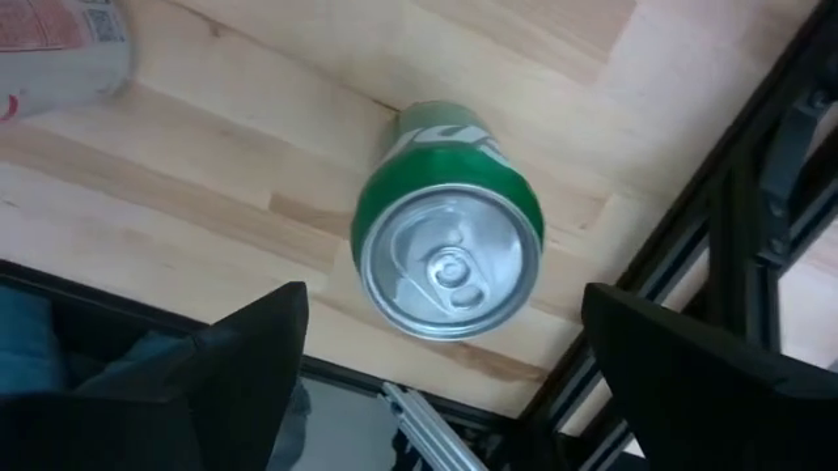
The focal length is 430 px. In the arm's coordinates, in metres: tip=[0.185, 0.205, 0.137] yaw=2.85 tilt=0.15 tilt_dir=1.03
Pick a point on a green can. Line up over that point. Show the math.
Green can: at (449, 262)
Going straight down, the gripper lands at: (455, 260)
Error right in the image: about -0.001 m
Error up in the image: about 0.000 m
Image right, in the arm's axes = (cos(yaw), sin(yaw)) = (cos(2.85), sin(2.85)) = (-0.958, 0.287)
Image up, in the arm's axes = (-sin(yaw), cos(yaw)) = (-0.287, -0.958)
Move = error right * image right + error up * image up = -0.001 * (-0.958, 0.287) + 0.000 * (-0.287, -0.958) = (0.001, 0.000) m
New position = tip + move = (0.185, 0.205) + (0.001, 0.000) = (0.186, 0.205) m
Distance to move = sqrt(0.001^2 + 0.000^2) = 0.001 m
Lined up before the move (within 0.02 m)? 0.001 < 0.02, so yes
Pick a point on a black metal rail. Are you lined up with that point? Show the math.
Black metal rail: at (746, 224)
Going straight down, the gripper lands at: (455, 260)
Error right in the image: about 0.143 m
Error up in the image: about -0.025 m (measured parallel to the ground, though from here the point appears above the landing spot)
Image right, in the arm's axes = (cos(yaw), sin(yaw)) = (cos(2.85), sin(2.85)) = (-0.958, 0.287)
Image up, in the arm's axes = (-sin(yaw), cos(yaw)) = (-0.287, -0.958)
Move = error right * image right + error up * image up = 0.143 * (-0.958, 0.287) + (-0.025) * (-0.287, -0.958) = (-0.130, 0.065) m
New position = tip + move = (0.185, 0.205) + (-0.130, 0.065) = (0.055, 0.270) m
Distance to move = sqrt((-0.130)^2 + 0.065^2) = 0.145 m
Lined up (within 0.02 m)? 0.145 >= 0.02, so no
